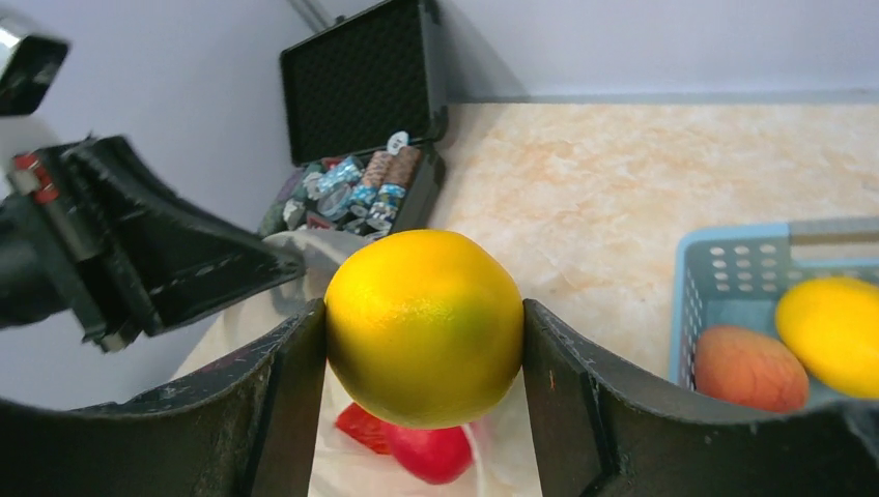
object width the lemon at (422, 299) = 57mm
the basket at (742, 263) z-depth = 318mm
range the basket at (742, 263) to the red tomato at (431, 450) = 253mm
